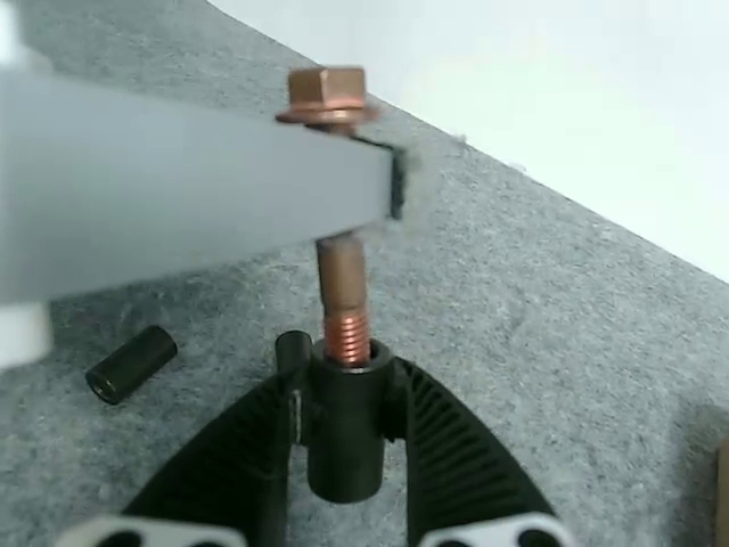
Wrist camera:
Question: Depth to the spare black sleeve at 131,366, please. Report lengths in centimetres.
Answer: 21.6 cm

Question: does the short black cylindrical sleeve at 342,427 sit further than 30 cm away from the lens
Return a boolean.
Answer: false

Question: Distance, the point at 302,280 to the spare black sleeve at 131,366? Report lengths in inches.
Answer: 4.1 in

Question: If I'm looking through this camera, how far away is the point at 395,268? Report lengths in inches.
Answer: 12.7 in

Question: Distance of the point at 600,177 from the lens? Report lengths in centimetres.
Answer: 43.5 cm

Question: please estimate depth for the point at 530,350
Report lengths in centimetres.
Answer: 29.4 cm

